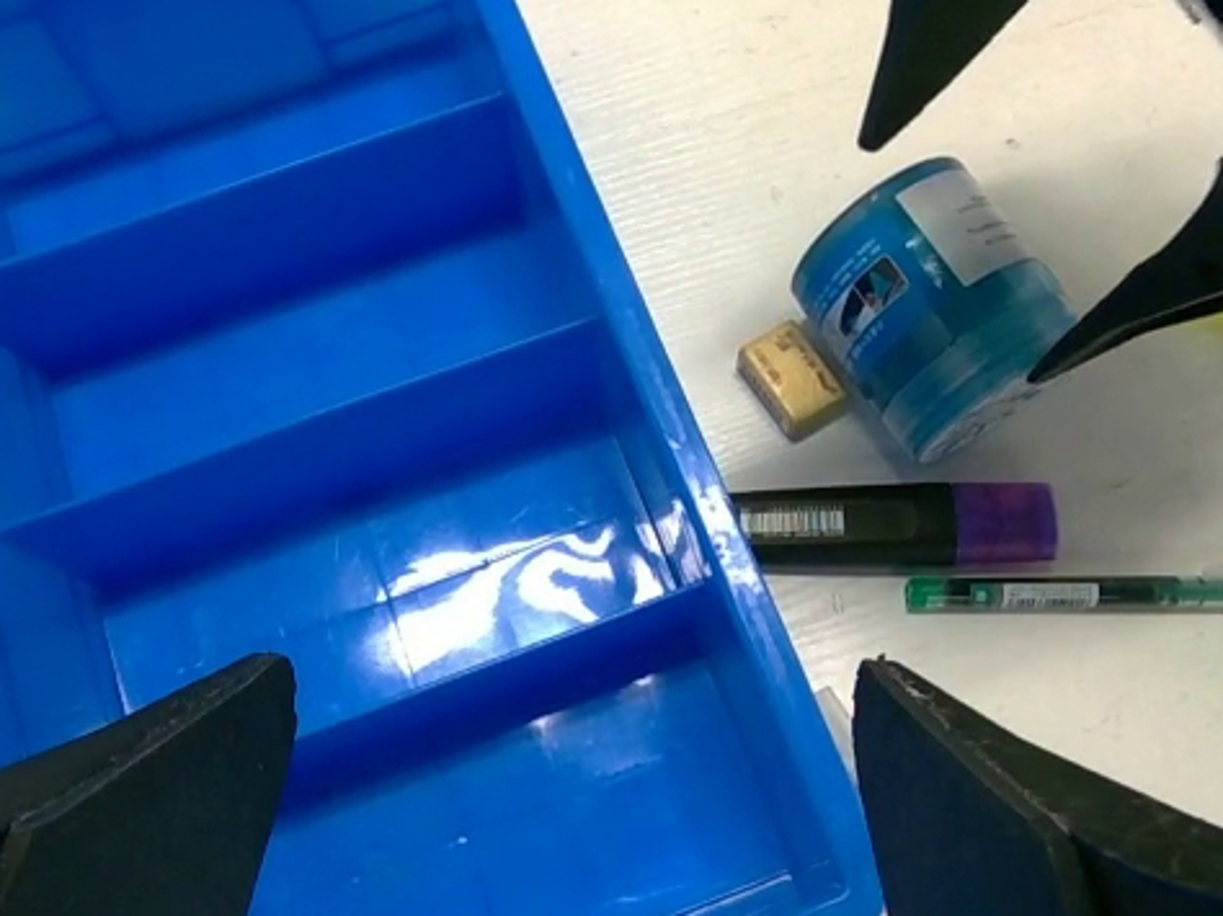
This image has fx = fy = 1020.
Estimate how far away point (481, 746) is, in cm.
31.5
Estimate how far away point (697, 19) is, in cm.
38.9
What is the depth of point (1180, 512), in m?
0.33
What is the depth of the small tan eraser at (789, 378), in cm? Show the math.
Real span ≈ 3.6 cm
Edge pixels: (761, 337), (822, 426)
Span in pixels = √((822 − 761)² + (426 − 337)²) = 108 px
Depth = focal length × real span / span in pixels = 1020 × 3.6 / 108 = 34.0 cm
